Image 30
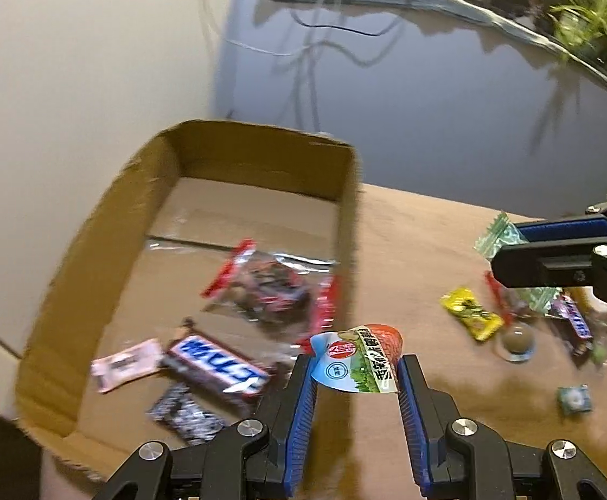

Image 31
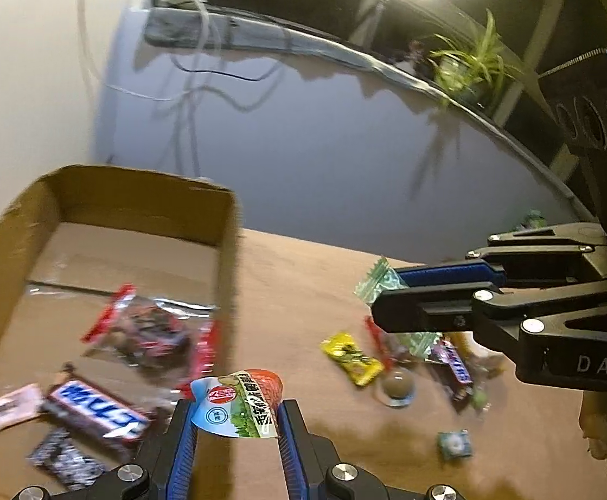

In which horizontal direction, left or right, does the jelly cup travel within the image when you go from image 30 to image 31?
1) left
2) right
1
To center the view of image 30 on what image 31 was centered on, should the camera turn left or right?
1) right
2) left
1
